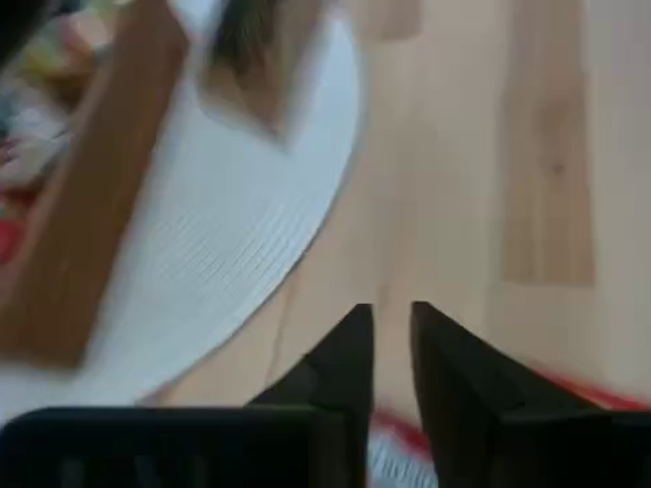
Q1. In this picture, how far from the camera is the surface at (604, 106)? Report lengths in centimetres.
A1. 20 centimetres.

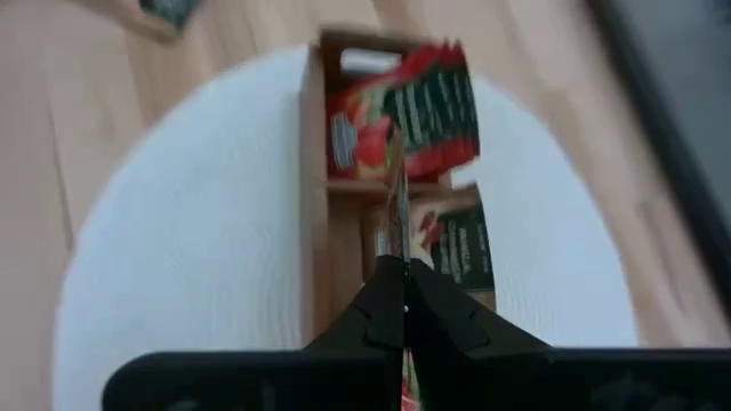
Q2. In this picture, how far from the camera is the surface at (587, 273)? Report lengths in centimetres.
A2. 28 centimetres.

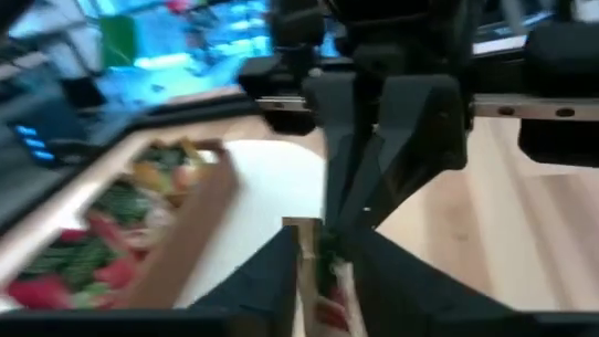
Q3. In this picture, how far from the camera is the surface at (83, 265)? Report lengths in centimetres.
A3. 26 centimetres.

